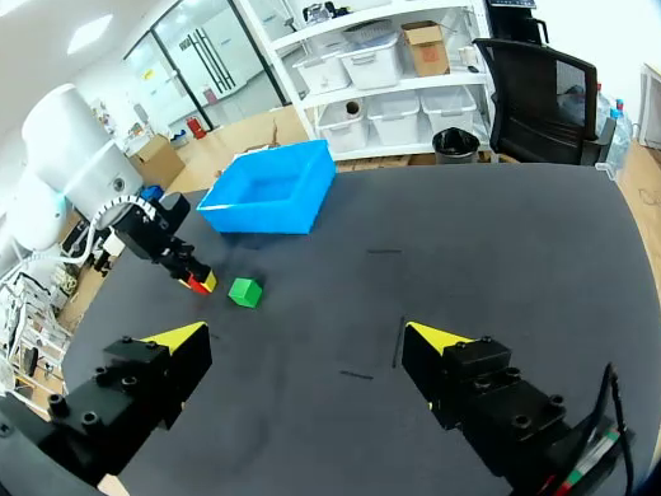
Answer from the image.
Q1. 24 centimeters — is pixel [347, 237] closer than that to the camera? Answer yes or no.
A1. No.

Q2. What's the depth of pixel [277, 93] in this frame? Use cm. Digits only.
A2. 312.0

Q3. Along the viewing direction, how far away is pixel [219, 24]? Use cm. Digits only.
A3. 242.2

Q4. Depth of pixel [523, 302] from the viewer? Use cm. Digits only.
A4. 23.1

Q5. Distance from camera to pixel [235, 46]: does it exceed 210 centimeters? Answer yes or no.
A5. Yes.

